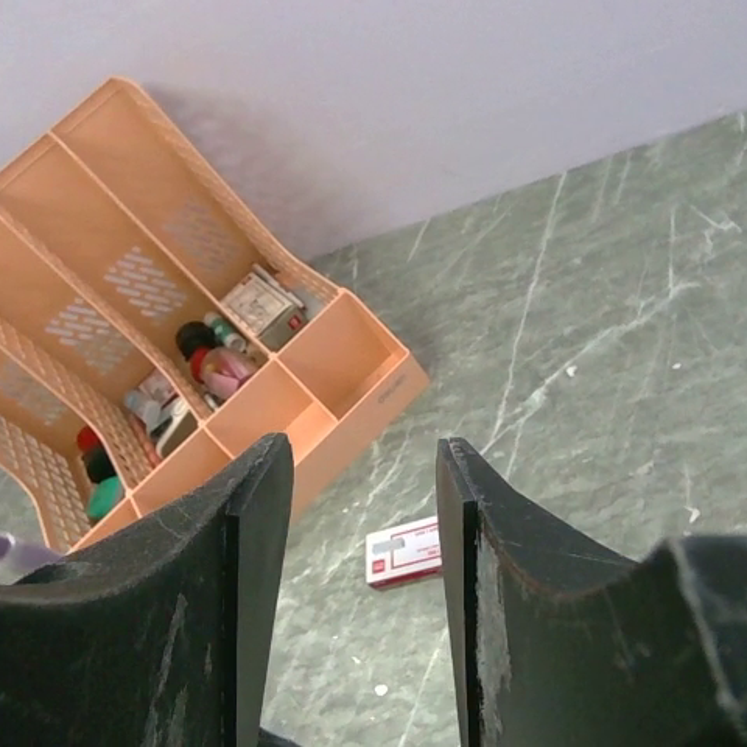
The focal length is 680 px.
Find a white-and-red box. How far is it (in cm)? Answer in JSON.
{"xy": [402, 559], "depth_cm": 47.8}
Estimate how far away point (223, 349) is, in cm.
67.7
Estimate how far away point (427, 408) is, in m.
0.569
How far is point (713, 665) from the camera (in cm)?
3.1
